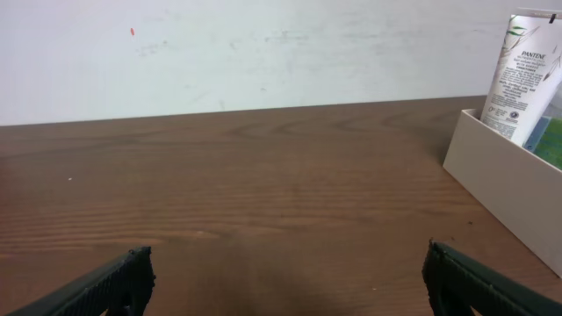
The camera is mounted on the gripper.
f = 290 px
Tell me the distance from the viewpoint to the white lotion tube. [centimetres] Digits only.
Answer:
29.4
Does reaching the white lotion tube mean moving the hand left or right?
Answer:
right
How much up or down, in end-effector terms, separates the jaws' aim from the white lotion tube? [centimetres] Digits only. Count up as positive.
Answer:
1.9
